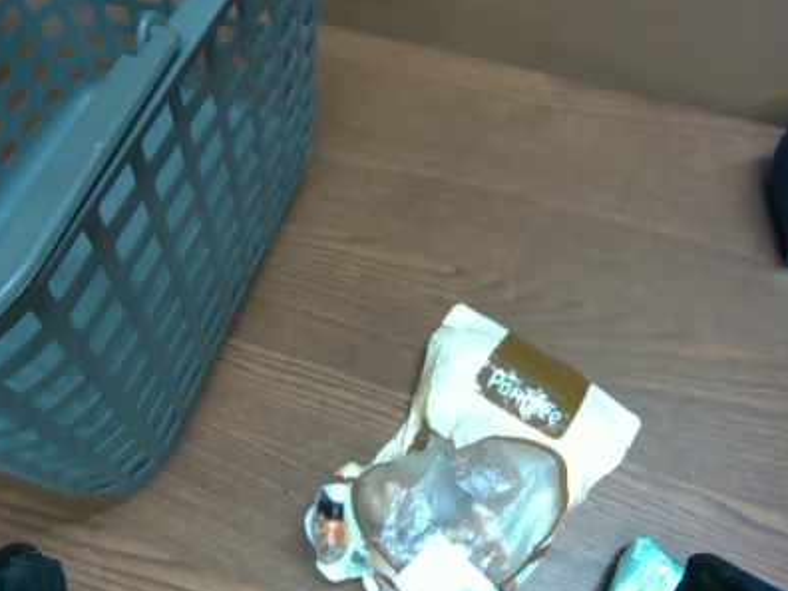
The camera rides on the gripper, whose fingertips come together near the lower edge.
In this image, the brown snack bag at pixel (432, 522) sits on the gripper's right.
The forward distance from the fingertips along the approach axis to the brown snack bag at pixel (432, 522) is 235 millimetres.
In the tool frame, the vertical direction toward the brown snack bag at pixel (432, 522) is down.
